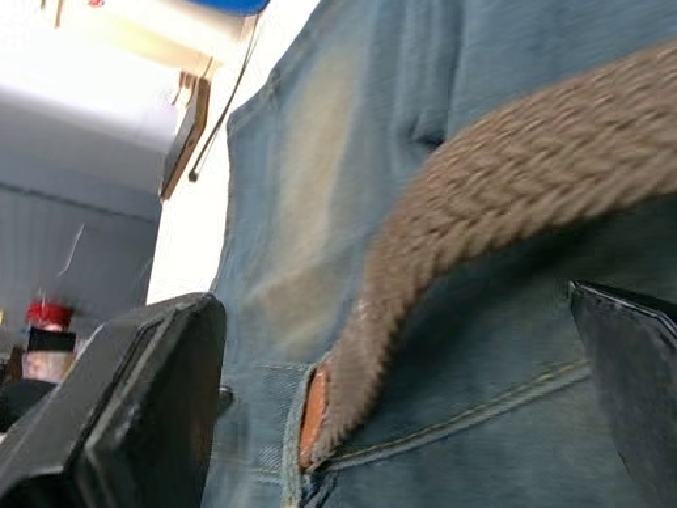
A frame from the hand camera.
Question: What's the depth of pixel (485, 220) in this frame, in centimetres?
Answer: Depth: 9.0 cm.

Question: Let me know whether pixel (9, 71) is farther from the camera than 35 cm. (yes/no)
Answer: Yes

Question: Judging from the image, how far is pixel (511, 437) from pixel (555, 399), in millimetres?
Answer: Close to 14 mm.

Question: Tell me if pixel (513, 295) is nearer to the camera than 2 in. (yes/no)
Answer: No

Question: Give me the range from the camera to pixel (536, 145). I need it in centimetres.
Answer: Roughly 8.7 cm from the viewpoint.

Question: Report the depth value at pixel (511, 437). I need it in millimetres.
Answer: Roughly 109 mm.

